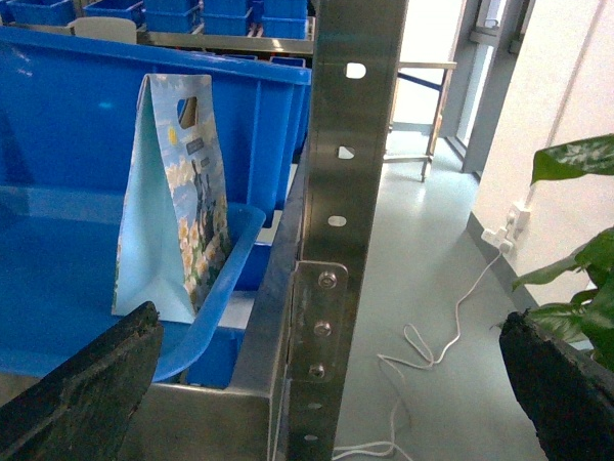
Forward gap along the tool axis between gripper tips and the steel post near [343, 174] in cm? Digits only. 17.3
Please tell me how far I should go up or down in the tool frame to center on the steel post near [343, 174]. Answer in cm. down: 3.6
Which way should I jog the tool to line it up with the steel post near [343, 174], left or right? right
